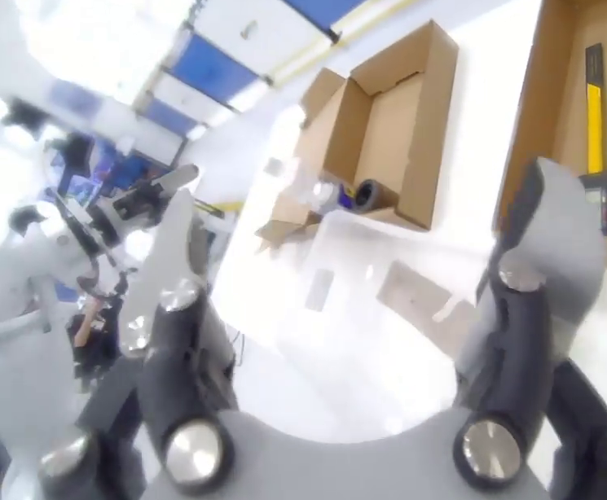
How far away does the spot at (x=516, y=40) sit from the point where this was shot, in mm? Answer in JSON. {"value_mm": 465}
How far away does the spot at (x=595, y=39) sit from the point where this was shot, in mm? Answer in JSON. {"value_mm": 361}
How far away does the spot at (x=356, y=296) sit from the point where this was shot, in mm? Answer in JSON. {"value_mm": 596}
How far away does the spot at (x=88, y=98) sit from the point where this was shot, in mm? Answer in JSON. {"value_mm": 5144}
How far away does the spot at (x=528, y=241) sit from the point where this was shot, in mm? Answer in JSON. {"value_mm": 86}
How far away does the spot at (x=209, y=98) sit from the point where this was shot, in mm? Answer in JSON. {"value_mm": 5183}
